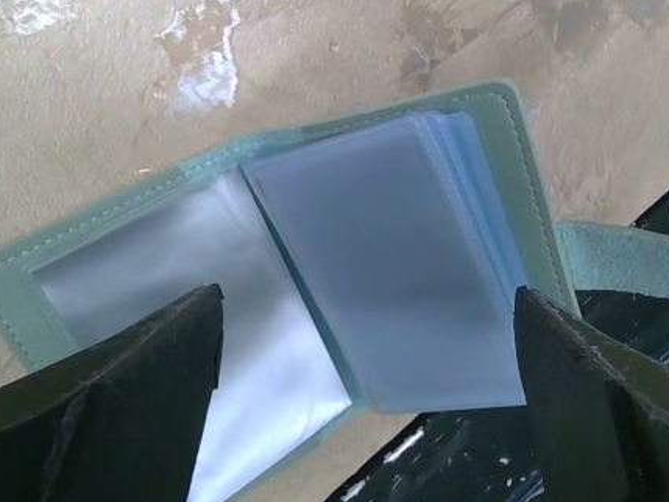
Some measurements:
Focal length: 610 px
- Fingertips to the wallet near (370, 242): how far (inches)? Return JSON.
- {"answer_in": 0.8}
